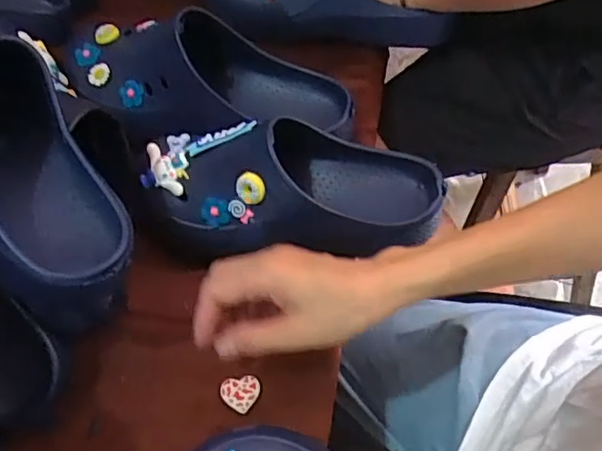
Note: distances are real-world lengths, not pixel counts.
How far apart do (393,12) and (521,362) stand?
1.221 feet

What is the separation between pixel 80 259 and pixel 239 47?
0.282 metres

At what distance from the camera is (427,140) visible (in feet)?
2.225

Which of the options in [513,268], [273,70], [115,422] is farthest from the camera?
[273,70]

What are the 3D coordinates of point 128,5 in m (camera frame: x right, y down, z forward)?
(-0.215, -0.275, 0.733)

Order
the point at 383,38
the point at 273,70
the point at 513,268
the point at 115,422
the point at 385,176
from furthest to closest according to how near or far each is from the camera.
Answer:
the point at 383,38, the point at 273,70, the point at 385,176, the point at 115,422, the point at 513,268

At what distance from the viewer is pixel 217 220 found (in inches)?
19.00

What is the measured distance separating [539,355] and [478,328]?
0.059m

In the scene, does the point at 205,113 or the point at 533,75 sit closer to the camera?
the point at 205,113

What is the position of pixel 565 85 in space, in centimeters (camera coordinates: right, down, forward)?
(27.6, -14.6, 61.3)

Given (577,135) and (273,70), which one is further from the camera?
(577,135)

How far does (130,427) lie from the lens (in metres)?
0.448

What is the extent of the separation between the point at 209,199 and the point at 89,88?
0.659 feet

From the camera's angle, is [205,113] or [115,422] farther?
[205,113]

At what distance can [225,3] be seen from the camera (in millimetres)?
673

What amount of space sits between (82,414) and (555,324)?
442 millimetres

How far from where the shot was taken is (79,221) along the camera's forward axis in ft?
1.324

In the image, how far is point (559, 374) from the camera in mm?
517

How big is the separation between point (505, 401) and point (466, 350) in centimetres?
5.7

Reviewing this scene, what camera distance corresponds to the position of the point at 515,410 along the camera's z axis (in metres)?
0.516

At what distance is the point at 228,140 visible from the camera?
0.501 m

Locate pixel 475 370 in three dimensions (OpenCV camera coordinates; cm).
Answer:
(16.3, 13.5, 54.7)

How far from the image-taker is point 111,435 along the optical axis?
445 millimetres
